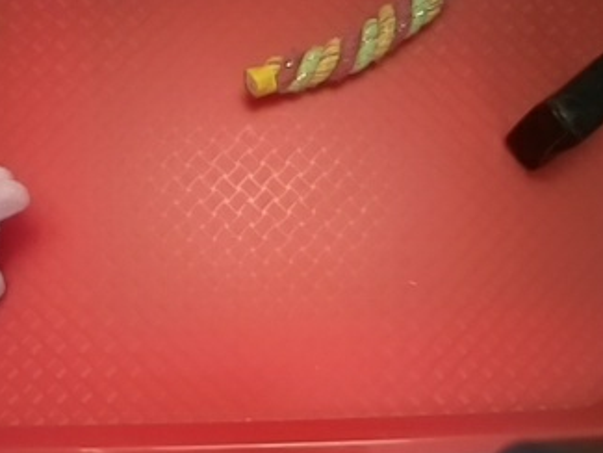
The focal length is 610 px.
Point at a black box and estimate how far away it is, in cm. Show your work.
Pixel: (579, 104)
Endpoints: (560, 89), (594, 132)
Apparent size = sqrt((594 - 560)**2 + (132 - 89)**2) = 55 px
True size ~ 2.4 cm
Depth = focal length * true size / apparent size = 610 * 2.4 / 55 = 26.6 cm
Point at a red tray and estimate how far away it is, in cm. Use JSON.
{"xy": [251, 418], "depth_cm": 27.7}
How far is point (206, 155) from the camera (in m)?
0.28
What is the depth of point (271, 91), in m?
0.28
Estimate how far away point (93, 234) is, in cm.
28.0
